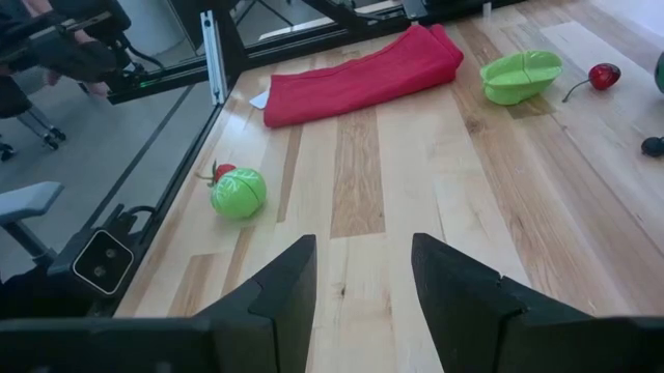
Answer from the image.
In image terms, the vertical direction the fruit at (605, 73) must move to reach the watermelon ball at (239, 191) is down.
In this picture, the watermelon ball is positioned, with respect to the fruit at (605, 73), to the left.
